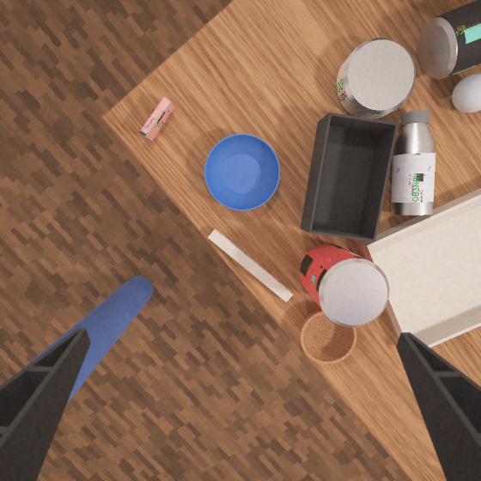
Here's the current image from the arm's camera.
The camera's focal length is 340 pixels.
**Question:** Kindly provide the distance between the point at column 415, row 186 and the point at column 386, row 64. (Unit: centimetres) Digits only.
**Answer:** 14.4

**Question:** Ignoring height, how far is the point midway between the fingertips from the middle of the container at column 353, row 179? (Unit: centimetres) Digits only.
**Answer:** 14.8

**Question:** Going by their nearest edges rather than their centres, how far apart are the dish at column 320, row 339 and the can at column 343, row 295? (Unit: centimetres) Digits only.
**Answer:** 1.0

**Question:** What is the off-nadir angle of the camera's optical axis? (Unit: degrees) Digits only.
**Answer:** 8

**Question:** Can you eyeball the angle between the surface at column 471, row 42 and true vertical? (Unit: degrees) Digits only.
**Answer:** 69

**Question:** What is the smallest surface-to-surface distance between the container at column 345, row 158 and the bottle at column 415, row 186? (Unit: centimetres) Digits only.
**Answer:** 1.3

